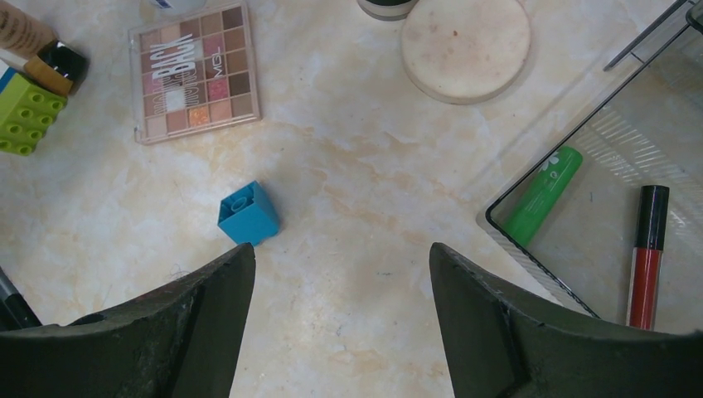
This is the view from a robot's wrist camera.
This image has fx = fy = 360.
Operator: Which direction, as seen by the camera, would carry the blue cube at [249, 215] away from the beige disc rather than toward it: right or left?
Robot: left
Operator: Someone behind the camera is looking at the blue cube at [249, 215]. Which way should they turn their head to see the green tube, right or left?
Robot: right
Operator: Starting from the middle of the photo, should the arm slide right or left to touch the red lip gloss?
Robot: right
Operator: An arm moving in from the image's right side grabs the first object it reaches horizontally. Which is it, the red lip gloss or the beige disc?
Robot: the red lip gloss
Operator: If the photo were flipped vertically, which side would the green tube be on, right or left?
Robot: right
